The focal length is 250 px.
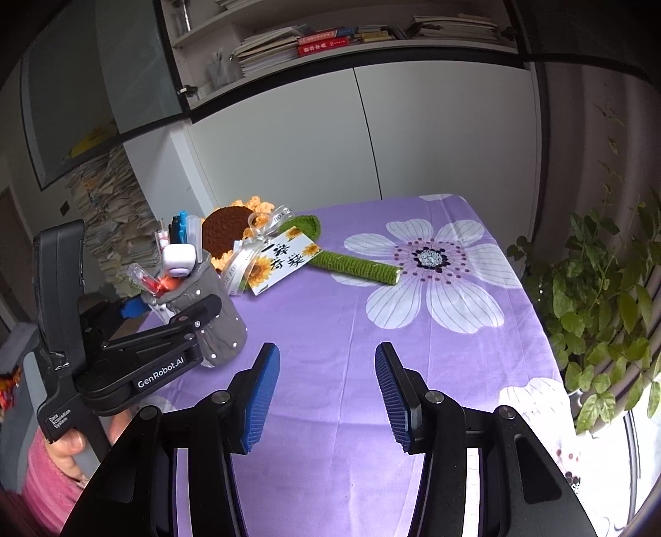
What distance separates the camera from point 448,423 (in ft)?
0.203

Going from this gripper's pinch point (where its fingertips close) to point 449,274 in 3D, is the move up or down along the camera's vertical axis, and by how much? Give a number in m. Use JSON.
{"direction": "up", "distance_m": 0.046}

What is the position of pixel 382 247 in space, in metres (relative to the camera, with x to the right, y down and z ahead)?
(0.079, -0.051, 0.366)

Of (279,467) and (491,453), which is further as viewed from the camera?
(279,467)

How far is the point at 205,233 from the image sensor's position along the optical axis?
41.5 centimetres

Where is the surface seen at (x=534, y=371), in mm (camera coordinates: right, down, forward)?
(188, 81, 165)

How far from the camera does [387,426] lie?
0.583ft

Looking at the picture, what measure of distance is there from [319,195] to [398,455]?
694mm

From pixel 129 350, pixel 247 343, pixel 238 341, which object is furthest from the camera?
pixel 247 343

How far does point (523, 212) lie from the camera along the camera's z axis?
0.639 meters

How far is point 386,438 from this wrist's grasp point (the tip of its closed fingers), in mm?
105

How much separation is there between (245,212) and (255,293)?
192 millimetres

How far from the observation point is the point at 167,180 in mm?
659

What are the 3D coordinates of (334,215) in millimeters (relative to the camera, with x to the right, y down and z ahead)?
(12, -131, 488)

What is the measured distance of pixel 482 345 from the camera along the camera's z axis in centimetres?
20.7

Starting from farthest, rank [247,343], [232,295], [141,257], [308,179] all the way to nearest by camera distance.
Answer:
[141,257] > [308,179] > [232,295] > [247,343]

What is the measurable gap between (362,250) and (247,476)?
1.055 ft

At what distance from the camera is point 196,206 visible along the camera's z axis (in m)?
0.718

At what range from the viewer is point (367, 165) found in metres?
0.646

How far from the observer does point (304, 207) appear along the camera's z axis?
0.758m

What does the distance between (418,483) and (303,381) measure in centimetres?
14.1

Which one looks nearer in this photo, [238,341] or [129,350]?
[129,350]

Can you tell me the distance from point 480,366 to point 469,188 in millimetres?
632

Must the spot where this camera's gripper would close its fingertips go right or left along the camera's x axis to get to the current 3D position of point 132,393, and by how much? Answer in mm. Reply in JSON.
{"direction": "left", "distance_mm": 105}

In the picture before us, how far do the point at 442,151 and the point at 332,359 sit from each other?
0.630 meters

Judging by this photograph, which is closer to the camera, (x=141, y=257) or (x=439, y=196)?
(x=439, y=196)

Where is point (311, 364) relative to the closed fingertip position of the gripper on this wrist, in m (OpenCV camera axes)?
(-0.018, 0.045, 0.115)
